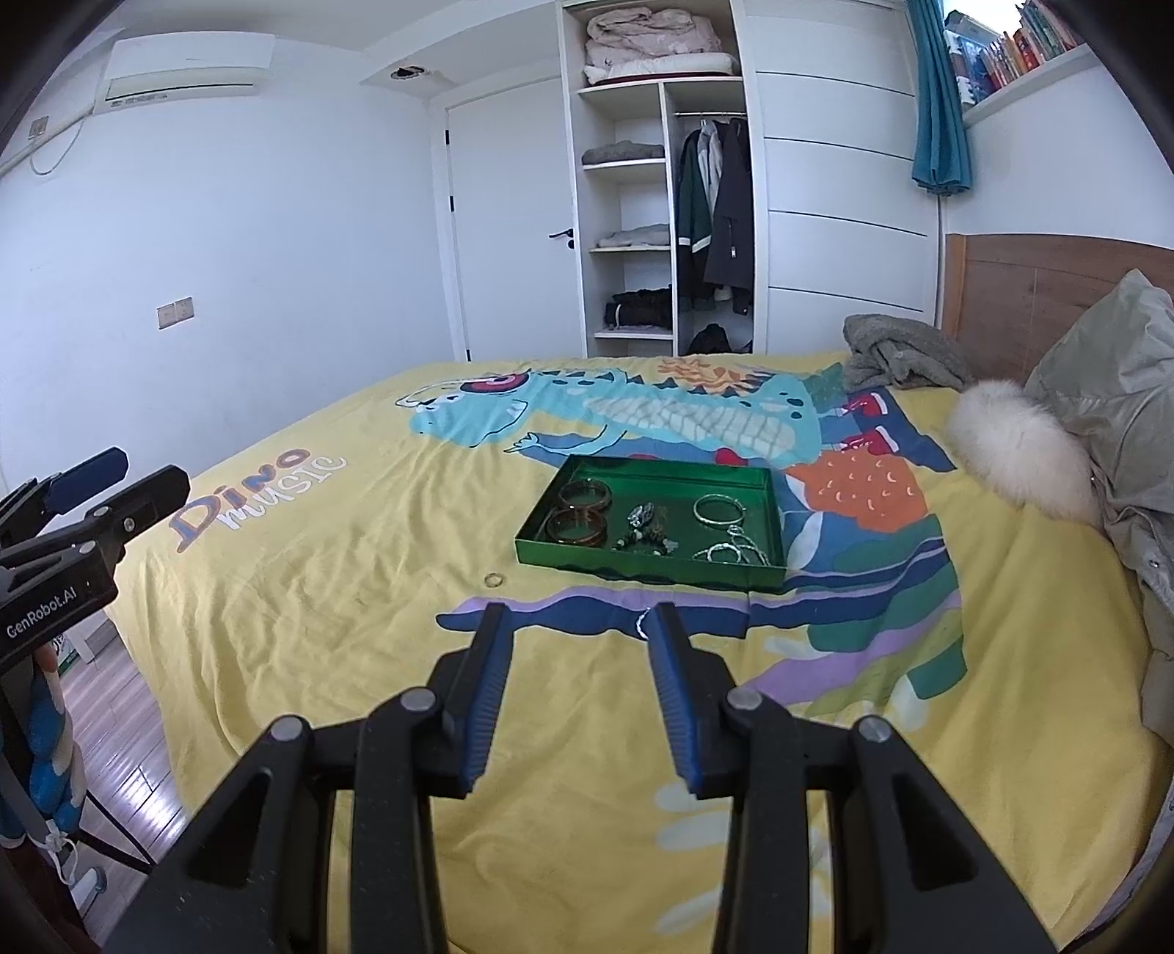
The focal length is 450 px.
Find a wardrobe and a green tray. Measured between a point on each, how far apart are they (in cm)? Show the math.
Wardrobe: at (829, 187), depth ≈ 114.9 cm
Green tray: at (670, 485), depth ≈ 64.0 cm
Offset across the image ≈ 132.5 cm
Depth offset = 114.9 − 64.0 = 50.9 cm
Distance = √(offset across the image² + depth offset²) = √(132.5² + 50.9²) = 141.9 cm
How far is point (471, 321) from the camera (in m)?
2.650
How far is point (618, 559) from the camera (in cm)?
47.9
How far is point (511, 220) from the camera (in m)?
2.211
